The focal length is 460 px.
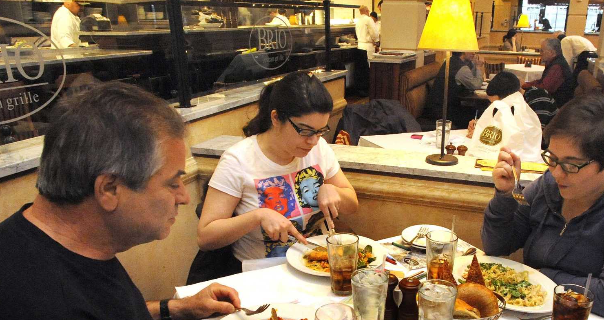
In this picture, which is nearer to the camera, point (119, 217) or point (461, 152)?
point (119, 217)

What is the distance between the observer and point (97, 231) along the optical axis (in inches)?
41.0

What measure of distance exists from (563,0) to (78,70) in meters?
18.0

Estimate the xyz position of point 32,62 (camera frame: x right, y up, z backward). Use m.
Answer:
(-1.22, 0.44, -2.19)

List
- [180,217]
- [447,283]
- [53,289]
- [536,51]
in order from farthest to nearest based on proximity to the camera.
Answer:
[536,51] → [180,217] → [447,283] → [53,289]

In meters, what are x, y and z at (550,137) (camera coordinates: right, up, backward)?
(0.87, 0.08, -1.56)

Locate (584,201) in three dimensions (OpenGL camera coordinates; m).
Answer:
(1.00, -0.15, -1.57)

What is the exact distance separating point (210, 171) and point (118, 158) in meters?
1.87

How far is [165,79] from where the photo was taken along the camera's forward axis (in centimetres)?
315

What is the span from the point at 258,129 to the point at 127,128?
3.78 feet

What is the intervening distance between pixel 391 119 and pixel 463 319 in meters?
3.11

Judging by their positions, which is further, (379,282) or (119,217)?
(379,282)

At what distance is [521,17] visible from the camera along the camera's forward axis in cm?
1227

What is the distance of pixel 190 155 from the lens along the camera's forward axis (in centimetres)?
291

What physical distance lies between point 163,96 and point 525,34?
1608cm

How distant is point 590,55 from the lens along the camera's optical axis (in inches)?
286

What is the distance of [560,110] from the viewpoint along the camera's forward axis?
158 cm

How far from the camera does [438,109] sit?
229 inches

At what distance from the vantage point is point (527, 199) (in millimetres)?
1763

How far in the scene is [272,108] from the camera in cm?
206

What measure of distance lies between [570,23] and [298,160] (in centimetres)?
1214

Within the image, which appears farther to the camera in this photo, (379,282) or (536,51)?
(536,51)

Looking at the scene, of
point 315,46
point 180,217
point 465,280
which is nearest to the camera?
point 465,280
